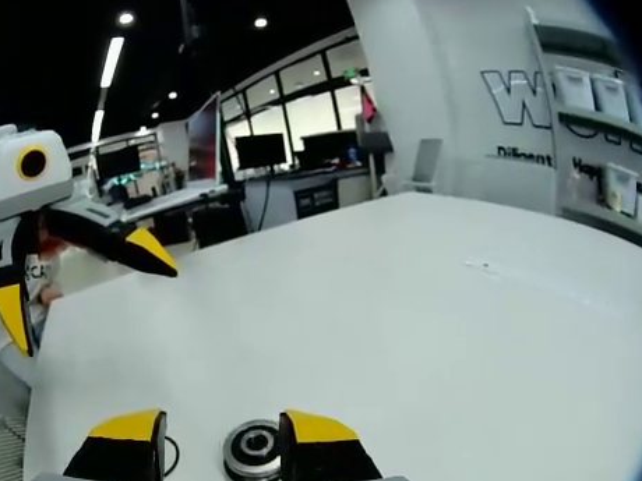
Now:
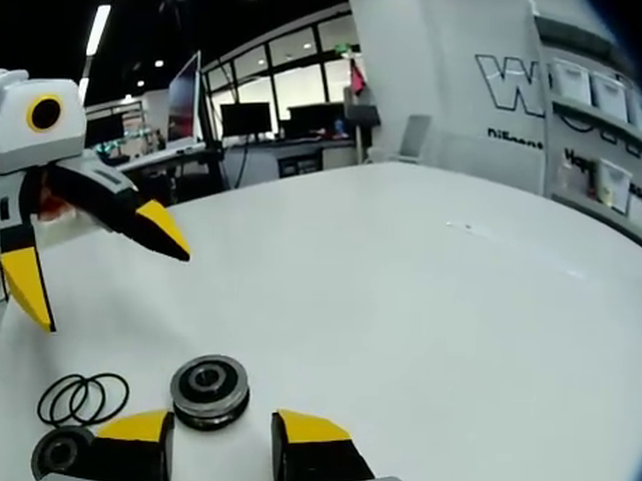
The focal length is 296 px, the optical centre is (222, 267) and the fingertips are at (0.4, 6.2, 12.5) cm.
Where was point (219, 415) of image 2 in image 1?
[267, 475]
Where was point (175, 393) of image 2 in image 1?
[226, 454]
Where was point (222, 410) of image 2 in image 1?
[270, 472]
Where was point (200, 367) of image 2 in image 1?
[250, 432]
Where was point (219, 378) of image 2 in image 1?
[268, 444]
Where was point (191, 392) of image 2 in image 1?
[242, 455]
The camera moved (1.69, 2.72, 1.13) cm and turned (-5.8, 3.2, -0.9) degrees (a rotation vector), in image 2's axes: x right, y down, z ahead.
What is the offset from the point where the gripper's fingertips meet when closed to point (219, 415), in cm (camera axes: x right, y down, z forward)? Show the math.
Same point in image 1: (267, 475)
Lens distortion: too large to triangulate
Depth ≈ 13.2 cm
Right of the camera ≈ -0.2 cm
Down from the camera ≈ 7.3 cm
From the fingertips = (right, down, depth) - fingertips = (-0.2, 7.3, 13.2) - (0.4, 6.2, 12.5) = (-0.6, 1.1, 0.7) cm
Would the fingertips close on that exact spot? maybe
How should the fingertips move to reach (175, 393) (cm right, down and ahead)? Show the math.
Same point in image 1: (226, 454)
Lens distortion: too large to triangulate
Depth ≈ 14.3 cm
Right of the camera ≈ -2.5 cm
Down from the camera ≈ 6.6 cm
From the fingertips = (right, down, depth) - fingertips = (-2.5, 6.6, 14.3) - (0.4, 6.2, 12.5) = (-2.9, 0.4, 1.8) cm
Would the fingertips close on that exact spot? no
